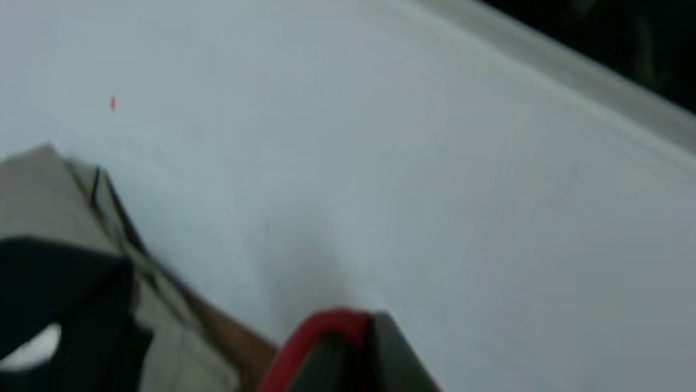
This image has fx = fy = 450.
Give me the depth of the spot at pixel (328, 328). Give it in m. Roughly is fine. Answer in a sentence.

The depth of the spot at pixel (328, 328) is 0.09 m.

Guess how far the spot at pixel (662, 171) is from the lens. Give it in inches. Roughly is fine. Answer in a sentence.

Relative to the camera, the spot at pixel (662, 171) sits at a depth of 11 in.

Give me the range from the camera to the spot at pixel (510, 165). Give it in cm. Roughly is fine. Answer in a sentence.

The distance between the lens and the spot at pixel (510, 165) is 30 cm.

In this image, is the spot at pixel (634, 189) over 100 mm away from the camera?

Yep

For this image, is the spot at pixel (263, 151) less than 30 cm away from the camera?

Nope

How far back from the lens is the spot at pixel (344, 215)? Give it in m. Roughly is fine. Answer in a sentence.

The spot at pixel (344, 215) sits 0.36 m from the camera.

